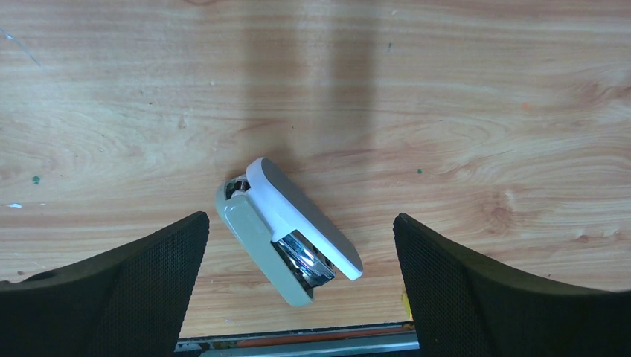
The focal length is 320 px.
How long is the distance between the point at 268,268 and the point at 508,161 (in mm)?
173

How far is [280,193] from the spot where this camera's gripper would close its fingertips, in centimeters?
3.1

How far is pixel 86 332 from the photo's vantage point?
0.070m

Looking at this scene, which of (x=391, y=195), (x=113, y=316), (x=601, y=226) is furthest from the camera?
(x=601, y=226)

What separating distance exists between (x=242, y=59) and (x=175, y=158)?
71 mm

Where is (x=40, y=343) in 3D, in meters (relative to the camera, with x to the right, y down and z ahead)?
(-0.051, 0.031, 0.060)

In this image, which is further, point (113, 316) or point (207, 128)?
point (207, 128)

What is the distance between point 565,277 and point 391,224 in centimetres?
17.8

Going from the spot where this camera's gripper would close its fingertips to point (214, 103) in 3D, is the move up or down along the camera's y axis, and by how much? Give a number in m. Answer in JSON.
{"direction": "up", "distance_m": 0.060}

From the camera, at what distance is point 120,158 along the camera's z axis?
0.187 metres

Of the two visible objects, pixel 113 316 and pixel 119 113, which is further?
pixel 119 113

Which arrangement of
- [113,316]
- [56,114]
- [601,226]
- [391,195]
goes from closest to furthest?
[113,316], [56,114], [391,195], [601,226]

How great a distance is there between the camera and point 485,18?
16.8 cm

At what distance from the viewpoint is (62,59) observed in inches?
6.26

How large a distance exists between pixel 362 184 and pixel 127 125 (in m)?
0.144

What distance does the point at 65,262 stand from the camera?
0.718 ft

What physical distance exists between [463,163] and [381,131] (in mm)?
63

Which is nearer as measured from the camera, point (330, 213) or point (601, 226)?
point (330, 213)

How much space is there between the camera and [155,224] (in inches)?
8.30

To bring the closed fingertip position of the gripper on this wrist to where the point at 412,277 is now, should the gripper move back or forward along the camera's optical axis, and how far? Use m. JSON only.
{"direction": "back", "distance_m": 0.028}

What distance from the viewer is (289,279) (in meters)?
0.205

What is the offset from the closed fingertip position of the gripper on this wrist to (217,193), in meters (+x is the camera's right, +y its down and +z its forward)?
(-0.049, -0.010, 0.036)

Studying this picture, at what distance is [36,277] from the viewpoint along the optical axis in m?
0.075

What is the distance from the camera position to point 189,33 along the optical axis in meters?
0.159

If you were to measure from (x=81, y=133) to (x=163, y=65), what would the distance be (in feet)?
0.207

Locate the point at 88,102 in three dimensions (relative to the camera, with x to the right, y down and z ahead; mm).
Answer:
(-120, -40, 170)

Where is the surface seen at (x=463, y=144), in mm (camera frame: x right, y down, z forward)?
(96, -20, 203)
